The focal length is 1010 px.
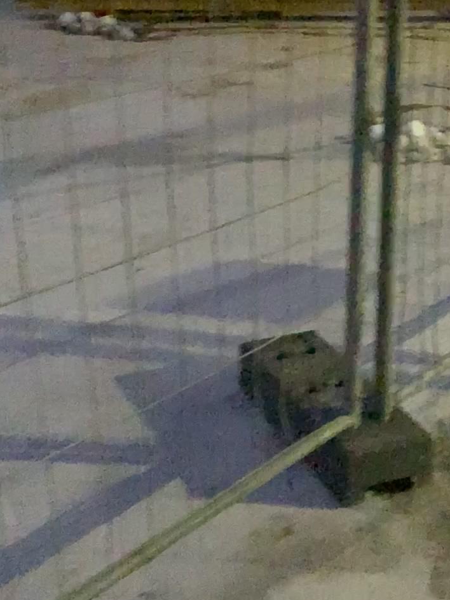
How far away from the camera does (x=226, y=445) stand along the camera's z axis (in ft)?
8.49

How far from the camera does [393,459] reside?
2422mm

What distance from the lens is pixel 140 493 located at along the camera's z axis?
240 centimetres

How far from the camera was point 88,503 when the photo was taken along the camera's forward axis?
2365mm

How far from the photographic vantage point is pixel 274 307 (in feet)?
10.9

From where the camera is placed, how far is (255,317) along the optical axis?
3.25m

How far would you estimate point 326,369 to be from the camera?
8.87 feet
